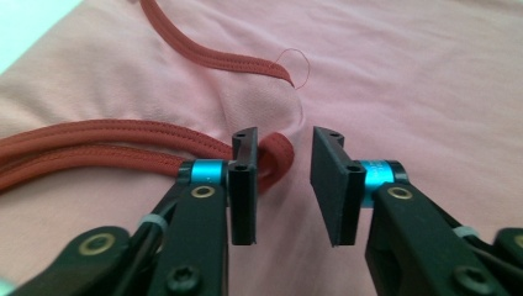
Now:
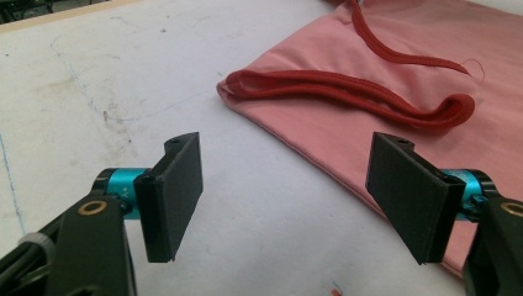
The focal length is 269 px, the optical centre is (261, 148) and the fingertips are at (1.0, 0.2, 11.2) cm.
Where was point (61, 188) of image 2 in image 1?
out of view
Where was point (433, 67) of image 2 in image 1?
[241, 74]
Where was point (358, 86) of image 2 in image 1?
[140, 135]
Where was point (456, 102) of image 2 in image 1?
[267, 153]
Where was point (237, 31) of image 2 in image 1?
out of view
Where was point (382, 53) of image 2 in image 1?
[183, 49]
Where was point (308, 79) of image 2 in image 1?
[54, 145]
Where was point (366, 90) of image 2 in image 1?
[153, 139]
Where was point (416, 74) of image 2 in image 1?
[222, 89]
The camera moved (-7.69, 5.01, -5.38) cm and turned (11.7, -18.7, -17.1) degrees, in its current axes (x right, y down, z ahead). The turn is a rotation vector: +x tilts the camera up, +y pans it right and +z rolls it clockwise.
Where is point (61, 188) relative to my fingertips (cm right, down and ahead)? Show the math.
Same point in image 1: out of view, so can't triangulate
Estimated depth ≈ 14.1 cm
Right of the camera ≈ -10.7 cm
Down from the camera ≈ 2.1 cm
From the fingertips = (right, down, depth) − fingertips = (-10.7, 2.1, 14.1) − (1.0, 0.2, 11.2) = (-11.7, 1.9, 2.9) cm
Between the fingers? no
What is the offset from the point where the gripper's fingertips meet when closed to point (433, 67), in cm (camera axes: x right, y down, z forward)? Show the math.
Same point in image 1: (241, 74)
Lens distortion: small
Corrected for the turn = (241, 74) rotated by (-11.7, 18.7, 17.1) degrees = (343, 139)
Parallax in x = 343 − 433 = -90 px
Pixels from centre = 343 − 261 = 82 px
Depth = (focal length × move right − pixels from centre × move ahead) ÷ parallax = (269 × (-7.69) − 82 × (-5.38)) ÷ (-90) = (-2068.61 − (-441.16)) ÷ (-90) = -1627.45 ÷ (-90) = 18.1 cm
Right of the camera = (x − centre x) × depth ÷ focal length = (433 − 261) × 18.1 ÷ 269 = 11.6 cm
Down from the camera = (y − centre y) × depth ÷ focal length = (67 − 148) × 18.1 ÷ 269 = -5.5 cm
From the fingertips = (right, down, depth) − fingertips = (11.6, -5.5, 18.1) − (1.0, 0.2, 11.2) = (10.6, -5.7, 6.9) cm
Between the fingers? no
